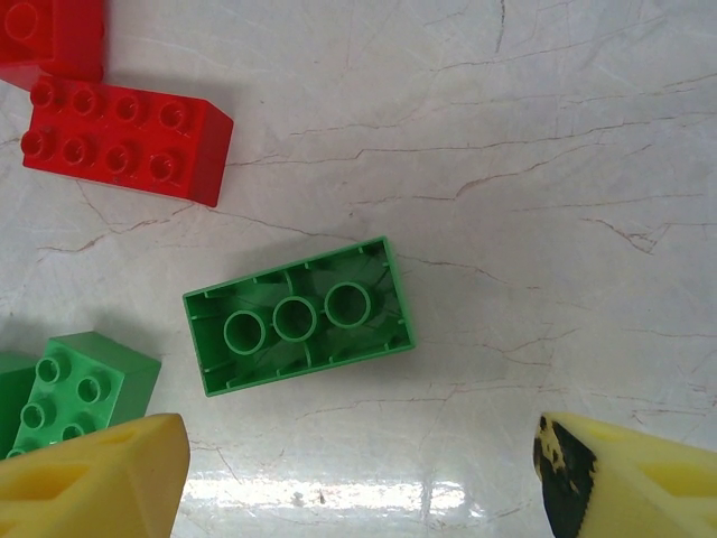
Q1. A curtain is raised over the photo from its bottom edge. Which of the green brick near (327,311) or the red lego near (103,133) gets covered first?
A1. the green brick

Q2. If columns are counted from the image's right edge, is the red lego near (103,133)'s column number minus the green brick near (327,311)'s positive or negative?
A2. positive

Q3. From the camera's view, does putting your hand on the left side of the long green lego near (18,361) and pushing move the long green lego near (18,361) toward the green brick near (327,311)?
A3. yes

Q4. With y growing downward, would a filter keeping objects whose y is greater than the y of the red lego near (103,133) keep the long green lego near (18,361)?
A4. yes

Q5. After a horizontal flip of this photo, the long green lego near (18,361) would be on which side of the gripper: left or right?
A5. right

